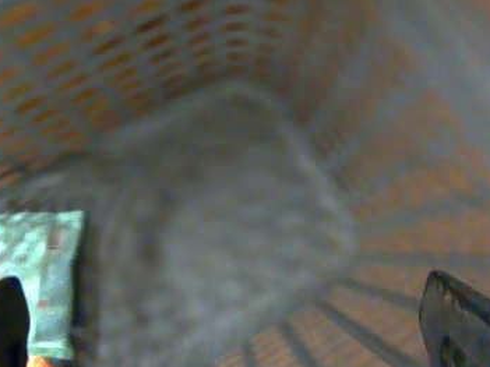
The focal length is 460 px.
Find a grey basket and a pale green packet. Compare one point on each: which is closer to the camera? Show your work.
Grey basket: pixel (228, 34), depth ≈ 38.3 cm
Pale green packet: pixel (38, 236), depth ≈ 42.8 cm
Depths: 38.3 < 42.8
Answer: grey basket
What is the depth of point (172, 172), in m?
0.447
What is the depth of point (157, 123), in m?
0.458
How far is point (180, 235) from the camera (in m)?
0.430
